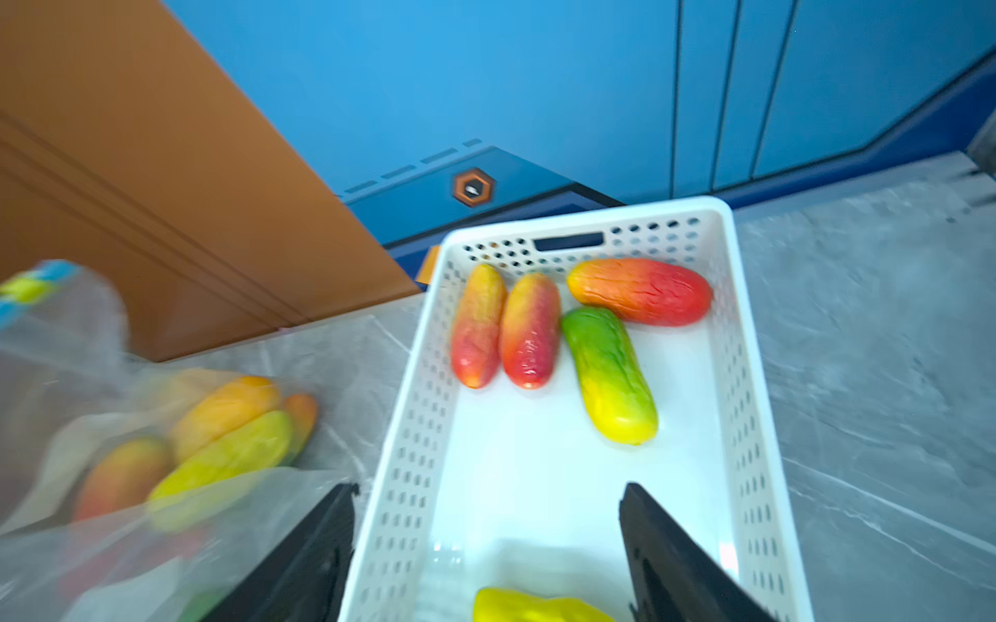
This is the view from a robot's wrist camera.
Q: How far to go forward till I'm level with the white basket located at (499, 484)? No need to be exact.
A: Around 0.15 m to go.
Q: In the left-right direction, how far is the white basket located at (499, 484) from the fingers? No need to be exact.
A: 0.01 m to the right, roughly.
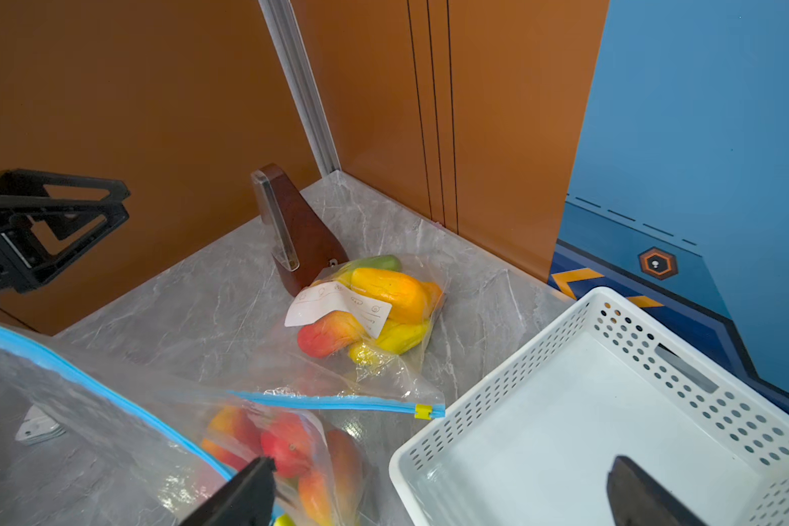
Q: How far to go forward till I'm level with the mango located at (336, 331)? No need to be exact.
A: Around 0.31 m to go.
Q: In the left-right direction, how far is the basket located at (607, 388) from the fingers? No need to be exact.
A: 0.22 m to the right, roughly.
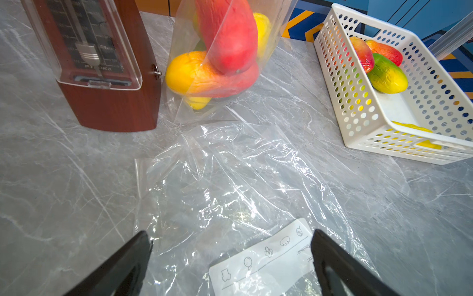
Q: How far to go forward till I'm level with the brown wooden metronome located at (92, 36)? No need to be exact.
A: Around 0.11 m to go.
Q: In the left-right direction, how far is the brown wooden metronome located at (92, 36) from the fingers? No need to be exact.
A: 0.12 m to the left, roughly.
